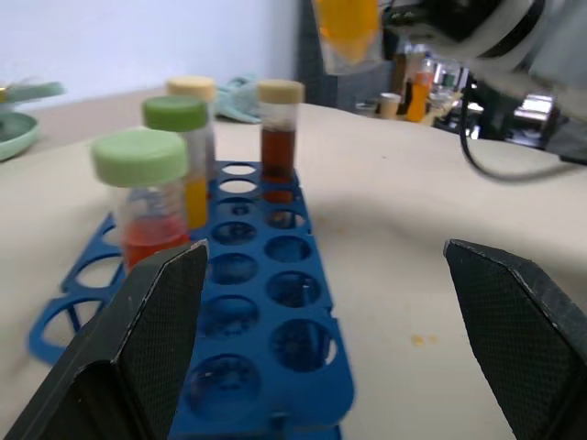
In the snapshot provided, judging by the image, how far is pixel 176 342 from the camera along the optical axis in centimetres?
7.7

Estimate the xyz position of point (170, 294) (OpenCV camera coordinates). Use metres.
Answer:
(-0.026, 0.015, 0.075)

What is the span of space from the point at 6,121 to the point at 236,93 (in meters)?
0.31

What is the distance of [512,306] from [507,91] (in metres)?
0.20

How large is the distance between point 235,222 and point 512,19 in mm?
183

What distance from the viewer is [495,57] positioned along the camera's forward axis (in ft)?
0.65

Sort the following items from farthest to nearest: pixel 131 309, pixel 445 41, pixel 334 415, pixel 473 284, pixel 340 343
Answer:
pixel 445 41 → pixel 340 343 → pixel 334 415 → pixel 473 284 → pixel 131 309

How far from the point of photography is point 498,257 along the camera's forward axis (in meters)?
0.08

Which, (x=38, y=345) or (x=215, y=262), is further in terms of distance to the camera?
(x=215, y=262)

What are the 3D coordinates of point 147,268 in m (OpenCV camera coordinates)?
(-0.030, 0.009, 0.074)

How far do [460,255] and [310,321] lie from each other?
0.08 metres

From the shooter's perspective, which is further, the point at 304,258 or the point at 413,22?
the point at 304,258

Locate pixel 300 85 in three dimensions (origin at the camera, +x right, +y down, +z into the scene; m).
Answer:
(0.006, -0.100, 0.260)

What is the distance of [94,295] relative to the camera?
0.535 feet

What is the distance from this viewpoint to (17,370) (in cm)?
17.5

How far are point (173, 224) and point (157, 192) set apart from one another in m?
0.02

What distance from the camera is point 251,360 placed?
138mm

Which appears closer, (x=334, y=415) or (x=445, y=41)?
(x=334, y=415)

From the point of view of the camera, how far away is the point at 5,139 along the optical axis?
42.4 centimetres

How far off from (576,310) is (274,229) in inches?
6.75

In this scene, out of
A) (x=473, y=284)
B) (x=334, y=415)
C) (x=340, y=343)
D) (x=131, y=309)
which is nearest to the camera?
(x=131, y=309)

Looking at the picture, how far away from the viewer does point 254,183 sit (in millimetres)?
282

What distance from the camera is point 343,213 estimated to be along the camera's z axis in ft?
1.11
